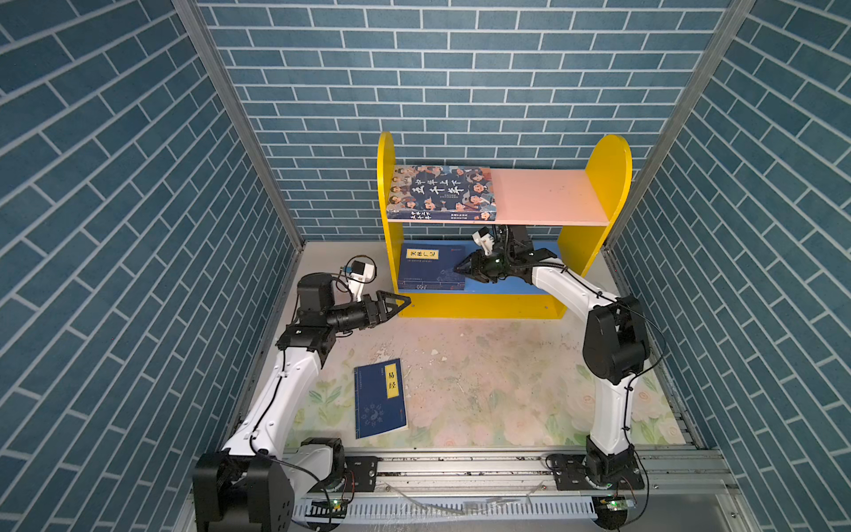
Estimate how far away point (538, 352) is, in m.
0.960
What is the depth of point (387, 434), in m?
0.804
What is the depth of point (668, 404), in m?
0.863
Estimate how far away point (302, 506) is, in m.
0.714
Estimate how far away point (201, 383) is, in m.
0.767
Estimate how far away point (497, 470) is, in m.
0.764
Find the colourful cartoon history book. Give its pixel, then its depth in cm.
(417, 192), 73.6 cm
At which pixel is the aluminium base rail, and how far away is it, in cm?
(379, 491), 73.4 cm
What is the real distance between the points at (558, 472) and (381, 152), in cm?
80.8
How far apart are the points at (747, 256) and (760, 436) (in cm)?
37.7
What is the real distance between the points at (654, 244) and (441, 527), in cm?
97.3
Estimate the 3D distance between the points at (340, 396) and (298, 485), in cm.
35.2
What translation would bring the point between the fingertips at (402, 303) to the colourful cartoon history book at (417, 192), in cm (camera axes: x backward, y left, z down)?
1.9, -3.6, -25.1
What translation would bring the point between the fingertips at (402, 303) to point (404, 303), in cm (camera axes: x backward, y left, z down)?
4.4, -1.0, -0.3
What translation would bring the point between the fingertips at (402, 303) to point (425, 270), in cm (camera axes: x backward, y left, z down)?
-17.7, -4.4, -7.5
